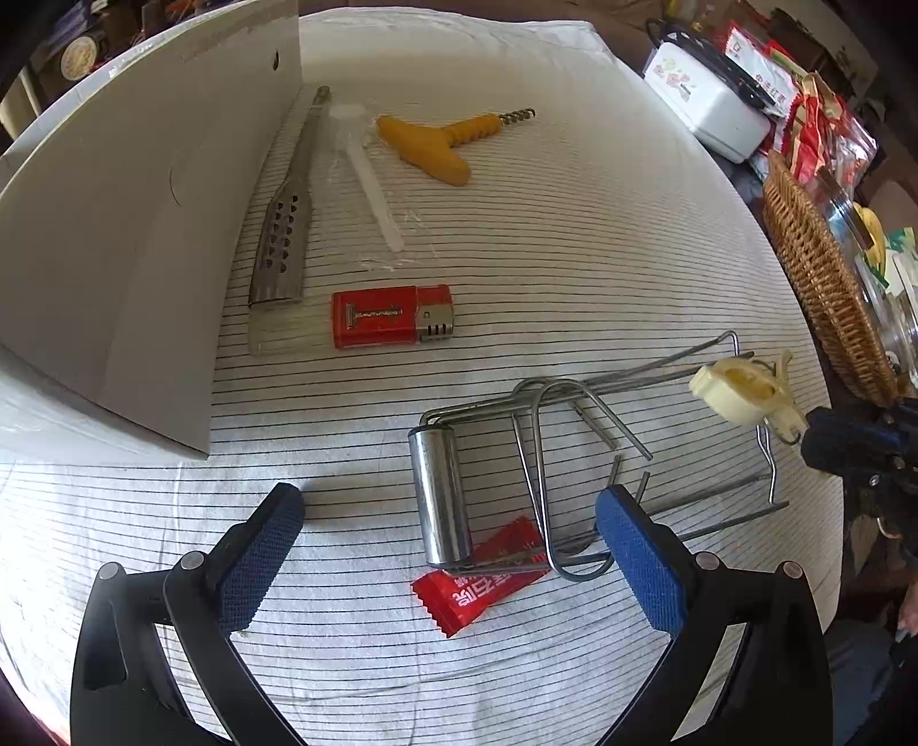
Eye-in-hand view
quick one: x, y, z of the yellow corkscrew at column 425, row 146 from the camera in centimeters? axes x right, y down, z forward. (-1.4, -13.0, 16.5)
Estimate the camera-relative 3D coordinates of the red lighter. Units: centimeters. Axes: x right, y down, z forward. (-1.6, -2.5, 13.2)
